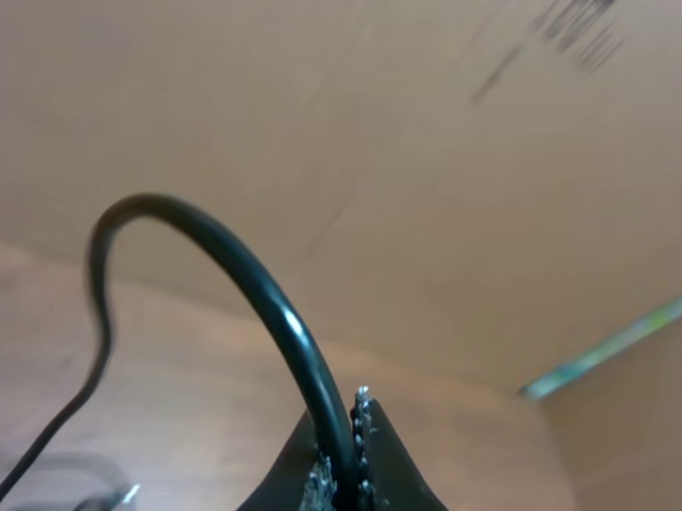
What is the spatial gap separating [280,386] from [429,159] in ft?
1.426

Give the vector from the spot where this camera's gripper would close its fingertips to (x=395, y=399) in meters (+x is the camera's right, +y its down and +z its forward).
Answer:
(0.104, 0.245, 0.795)

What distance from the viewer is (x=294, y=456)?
0.222 ft

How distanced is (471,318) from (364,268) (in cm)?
26.6

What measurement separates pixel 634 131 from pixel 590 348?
1.854 feet

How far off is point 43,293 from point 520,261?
748mm

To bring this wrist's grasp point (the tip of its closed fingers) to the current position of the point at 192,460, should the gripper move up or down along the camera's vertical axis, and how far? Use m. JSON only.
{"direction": "down", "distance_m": 0.239}

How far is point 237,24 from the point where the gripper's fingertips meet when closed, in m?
0.507

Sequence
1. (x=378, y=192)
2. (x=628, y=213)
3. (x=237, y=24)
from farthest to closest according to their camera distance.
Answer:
1. (x=628, y=213)
2. (x=378, y=192)
3. (x=237, y=24)

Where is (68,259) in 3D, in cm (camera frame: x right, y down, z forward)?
(-41.4, 0.6, 70.9)

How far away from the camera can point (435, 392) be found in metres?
0.963

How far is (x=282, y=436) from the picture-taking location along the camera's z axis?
0.710 meters

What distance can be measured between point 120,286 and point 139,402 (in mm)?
196

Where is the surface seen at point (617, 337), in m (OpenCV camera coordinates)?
(0.608, 0.180, 0.993)

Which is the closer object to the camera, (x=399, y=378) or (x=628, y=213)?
(x=628, y=213)

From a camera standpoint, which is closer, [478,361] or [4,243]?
[4,243]

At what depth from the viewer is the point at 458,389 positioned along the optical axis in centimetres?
100.6

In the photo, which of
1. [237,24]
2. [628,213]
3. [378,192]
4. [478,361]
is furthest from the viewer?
[478,361]

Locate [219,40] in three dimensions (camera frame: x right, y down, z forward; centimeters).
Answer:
(-13.4, -23.7, 51.1)

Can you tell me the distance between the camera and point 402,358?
969 millimetres

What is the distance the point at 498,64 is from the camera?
0.551 metres

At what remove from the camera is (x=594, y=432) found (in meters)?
1.001

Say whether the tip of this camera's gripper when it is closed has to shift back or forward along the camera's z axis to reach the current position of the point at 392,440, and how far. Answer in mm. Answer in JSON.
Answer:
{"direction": "back", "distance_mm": 23}

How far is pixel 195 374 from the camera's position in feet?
2.304

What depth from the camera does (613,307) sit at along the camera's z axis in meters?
0.916

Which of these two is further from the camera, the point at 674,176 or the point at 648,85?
the point at 674,176

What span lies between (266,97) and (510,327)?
0.665 m
